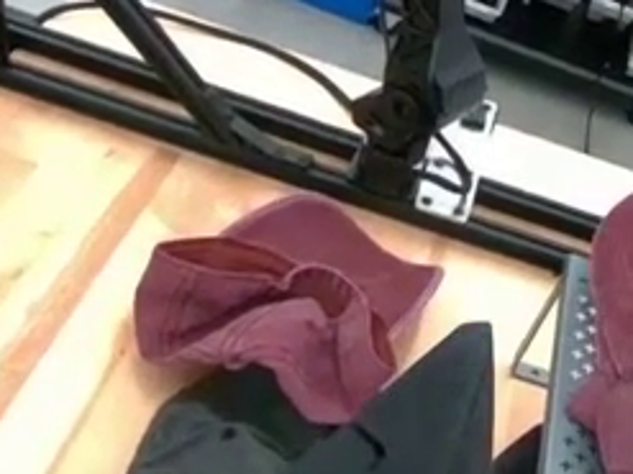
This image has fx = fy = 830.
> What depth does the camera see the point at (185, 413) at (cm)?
56.3 cm.
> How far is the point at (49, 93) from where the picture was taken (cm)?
78.4 cm.
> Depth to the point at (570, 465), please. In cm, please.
45.2 cm.
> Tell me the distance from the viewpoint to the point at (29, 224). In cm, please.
69.1 cm.
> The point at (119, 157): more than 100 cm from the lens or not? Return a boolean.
False
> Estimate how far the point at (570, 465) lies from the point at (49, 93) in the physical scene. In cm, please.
56.1 cm.
